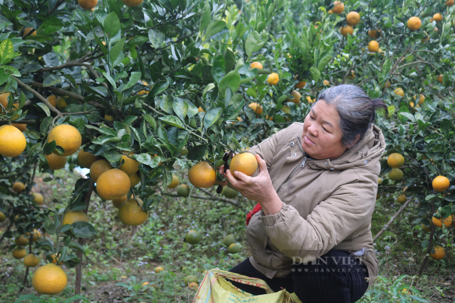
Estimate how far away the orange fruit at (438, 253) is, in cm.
233.6
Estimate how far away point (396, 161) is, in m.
2.203
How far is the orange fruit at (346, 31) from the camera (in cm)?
292.6
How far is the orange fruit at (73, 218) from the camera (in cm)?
152.2
